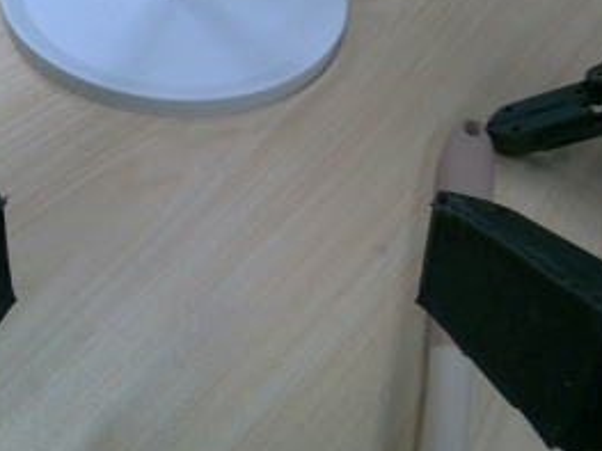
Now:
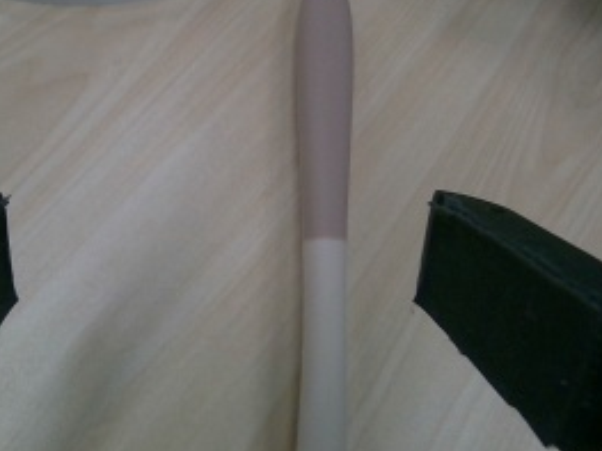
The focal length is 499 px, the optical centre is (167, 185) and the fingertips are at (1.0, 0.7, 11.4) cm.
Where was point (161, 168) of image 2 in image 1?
[245, 262]
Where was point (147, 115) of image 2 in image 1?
[233, 215]
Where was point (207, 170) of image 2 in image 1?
[286, 267]
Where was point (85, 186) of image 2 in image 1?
[179, 275]
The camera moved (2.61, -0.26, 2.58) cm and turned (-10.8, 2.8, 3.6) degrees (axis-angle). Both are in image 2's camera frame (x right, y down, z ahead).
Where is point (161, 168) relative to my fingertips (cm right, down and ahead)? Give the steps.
Match in image 1: (245, 262)
Lens distortion: small
Corrected for the turn = (245, 262) rotated by (10.8, -2.8, -3.6) degrees = (221, 163)
Shift in x = 221 - 161 = 60 px
Pixels from centre = 221 - 167 = 54 px
Depth = (focal length · move right - pixels from centre · move ahead) / shift = (499 · 2.61 - 54 · 2.58) / 60 = (1302.39 - 139.32) / 60 = 1163.07 / 60 = 19.4 cm
Right of the camera = (x - centre x) · depth / focal length = (161 - 167) · 19.4 / 499 = -0.2 cm
Down from the camera = (y - centre y) · depth / focal length = (168 - 185) · 19.4 / 499 = -0.7 cm
Offset = (right, down, depth) - fingertips = (-0.2, -0.7, 19.4) - (1.0, 0.7, 11.4) = (-1.2, -1.4, 8.0) cm
If I closed now, would that point be between the fingertips? no
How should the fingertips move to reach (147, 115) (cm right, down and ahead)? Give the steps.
Match in image 1: (233, 215)
Lens distortion: small
Corrected for the turn = (233, 215) rotated by (10.8, -2.8, -3.6) degrees = (207, 117)
Shift in x = 207 - 147 = 60 px
Pixels from centre = 207 - 167 = 40 px
Depth = (focal length · move right - pixels from centre · move ahead) / shift = (499 · 2.61 - 40 · 2.58) / 60 = (1302.39 - 103.2) / 60 = 1199.19 / 60 = 20.0 cm
Right of the camera = (x - centre x) · depth / focal length = (147 - 167) · 20.0 / 499 = -0.8 cm
Down from the camera = (y - centre y) · depth / focal length = (115 - 185) · 20.0 / 499 = -2.8 cm
Offset = (right, down, depth) - fingertips = (-0.8, -2.8, 20.0) - (1.0, 0.7, 11.4) = (-1.8, -3.5, 8.6) cm
If I closed now, would that point be between the fingertips? no
